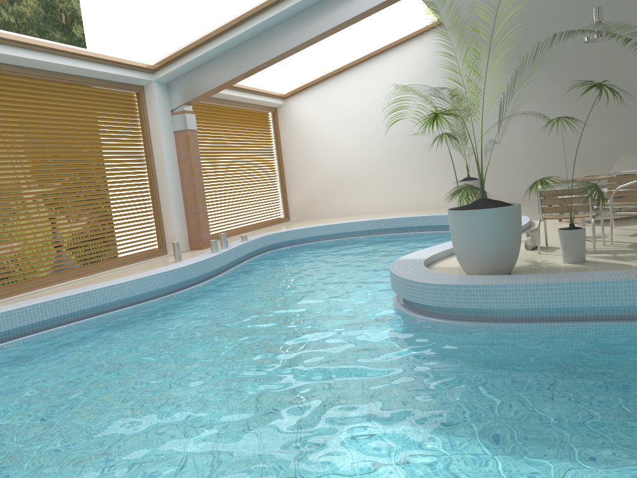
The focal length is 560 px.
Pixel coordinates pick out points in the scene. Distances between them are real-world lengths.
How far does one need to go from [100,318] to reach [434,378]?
4.40 meters

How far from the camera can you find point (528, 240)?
21.3 ft

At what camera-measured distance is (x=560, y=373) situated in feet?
11.2

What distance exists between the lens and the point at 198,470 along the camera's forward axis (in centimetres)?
274

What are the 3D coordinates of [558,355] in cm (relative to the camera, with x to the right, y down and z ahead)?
(158, 77, 372)

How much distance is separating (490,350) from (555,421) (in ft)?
3.82

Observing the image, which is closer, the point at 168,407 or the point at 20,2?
the point at 168,407

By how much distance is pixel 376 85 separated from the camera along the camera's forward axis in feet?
45.3

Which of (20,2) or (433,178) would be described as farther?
(20,2)

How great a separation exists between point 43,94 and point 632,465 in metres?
8.47

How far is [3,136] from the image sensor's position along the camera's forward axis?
7573mm

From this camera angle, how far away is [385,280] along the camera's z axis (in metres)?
6.94

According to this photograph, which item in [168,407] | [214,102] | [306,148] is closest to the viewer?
[168,407]

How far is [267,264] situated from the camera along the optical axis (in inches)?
369

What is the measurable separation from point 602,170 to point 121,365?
36.7ft

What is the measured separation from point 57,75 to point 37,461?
6658 millimetres

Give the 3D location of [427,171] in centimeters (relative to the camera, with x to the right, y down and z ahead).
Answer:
(262, -164, 1364)

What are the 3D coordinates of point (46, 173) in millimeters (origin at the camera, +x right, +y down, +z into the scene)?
(-3964, -951, 8242)

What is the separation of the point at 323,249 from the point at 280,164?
5013 mm

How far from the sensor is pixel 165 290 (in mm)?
7601

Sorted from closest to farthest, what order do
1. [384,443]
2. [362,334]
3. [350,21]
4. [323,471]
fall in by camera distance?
[323,471]
[384,443]
[362,334]
[350,21]

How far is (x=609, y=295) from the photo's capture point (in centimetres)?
425

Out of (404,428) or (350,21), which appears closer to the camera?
(404,428)
